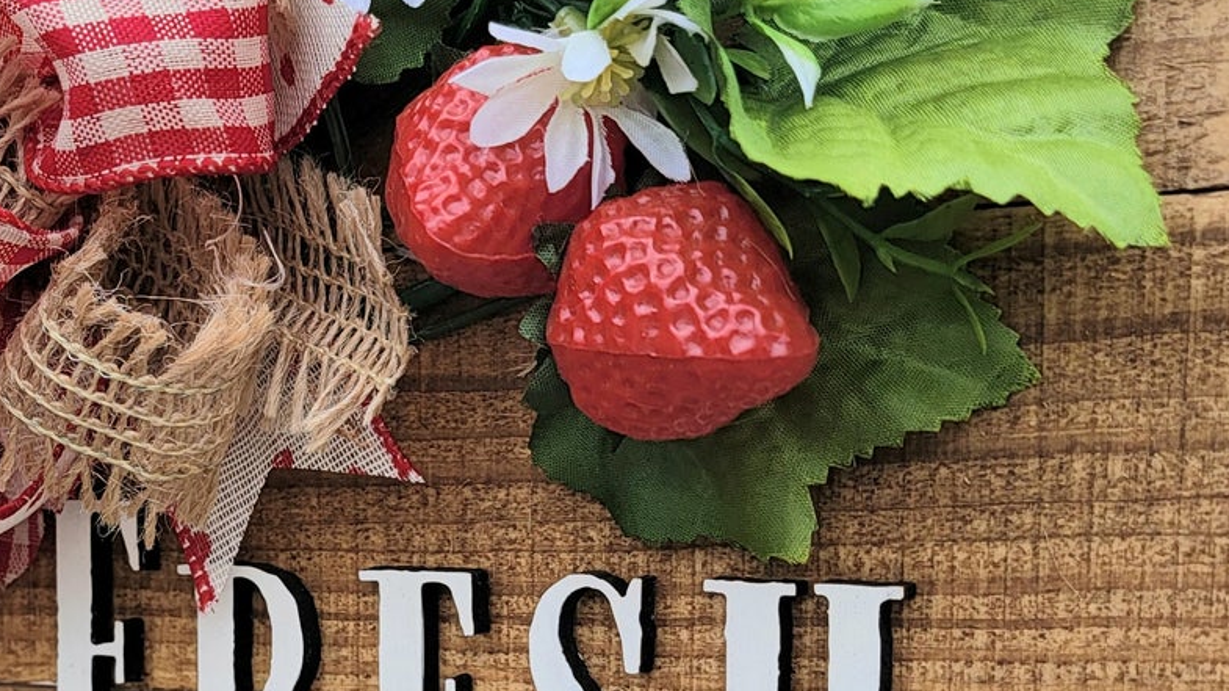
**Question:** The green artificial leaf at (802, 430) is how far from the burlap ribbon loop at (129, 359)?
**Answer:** approximately 108 millimeters

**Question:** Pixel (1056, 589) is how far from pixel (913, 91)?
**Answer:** approximately 80 millimeters

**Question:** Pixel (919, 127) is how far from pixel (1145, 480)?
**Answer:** approximately 66 millimeters

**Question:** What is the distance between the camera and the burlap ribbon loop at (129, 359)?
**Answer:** approximately 391 millimeters

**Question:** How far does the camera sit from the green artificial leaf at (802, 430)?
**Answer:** approximately 387 millimeters

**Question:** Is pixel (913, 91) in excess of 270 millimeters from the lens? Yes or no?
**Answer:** yes

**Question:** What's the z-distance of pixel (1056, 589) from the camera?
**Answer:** approximately 379 millimeters

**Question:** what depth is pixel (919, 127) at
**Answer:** approximately 359 millimeters

